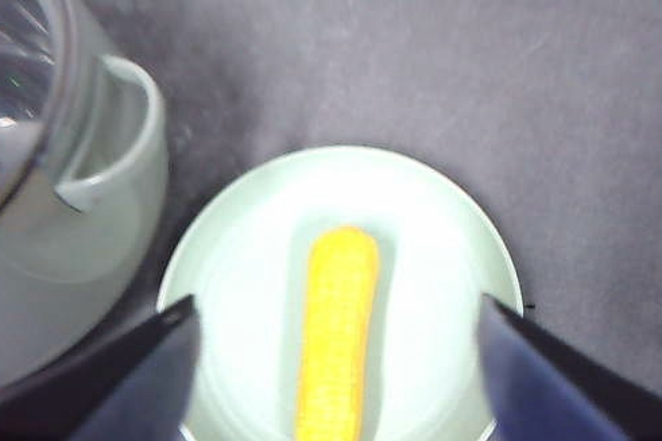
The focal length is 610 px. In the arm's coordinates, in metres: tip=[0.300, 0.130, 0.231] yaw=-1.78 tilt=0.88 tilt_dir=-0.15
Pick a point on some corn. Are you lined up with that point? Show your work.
Corn: at (345, 258)
Going straight down, the gripper lands at: (362, 434)
Gap right in the image ≈ -0.007 m
Gap up in the image ≈ 0.086 m
Image right, in the arm's axes = (cos(yaw), sin(yaw)) = (cos(-1.78), sin(-1.78)) = (-0.208, -0.978)
Image up, in the arm's axes = (-sin(yaw), cos(yaw)) = (0.978, -0.208)
Move = gap right · image right + gap up · image up = -0.007 · (-0.208, -0.978) + 0.086 · (0.978, -0.208) = (0.086, -0.011) m
Goal = tip + move = (0.300, 0.130) + (0.086, -0.011) = (0.386, 0.119) m
Length of the move = √(0.086² + (-0.011)²) = 0.087 m
Lined up (within 0.02 m)? 0.087 ≥ 0.02, so no
